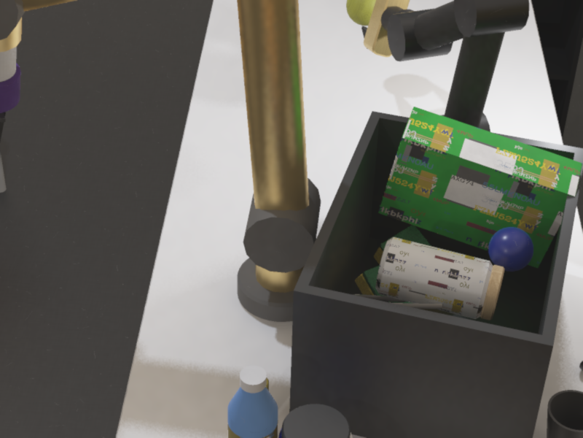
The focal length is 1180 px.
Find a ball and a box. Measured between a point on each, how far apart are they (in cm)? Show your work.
Ball: at (511, 249), depth ≈ 148.1 cm
Box: at (476, 183), depth ≈ 156.4 cm
Difference across the image ≈ 9.0 cm
Depth difference = 156.4 - 148.1 = 8.3 cm
Total distance = √(difference across the image² + depth difference²) = √(9.0² + 8.3²) = 12.2 cm
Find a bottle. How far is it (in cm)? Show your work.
Pixel: (252, 407)
Edge pixels: (229, 401), (275, 401)
Size in pixels = 275 - 229 = 46 px
Real size ≈ 5.2 cm
Depth = focal length × real size / size in pixels = 1180 × 5.2 / 46 = 133.4 cm
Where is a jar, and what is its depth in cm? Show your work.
Pixel: (439, 278)
Edge pixels: (380, 264), (498, 294)
Size in pixels = √((498 - 380)² + (294 - 264)²) = 122 px
Real size ≈ 15.0 cm
Depth = focal length × real size / size in pixels = 1180 × 15.0 / 122 = 145.1 cm
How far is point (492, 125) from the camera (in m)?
2.05
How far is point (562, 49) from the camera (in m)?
3.08
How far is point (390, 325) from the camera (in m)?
1.36
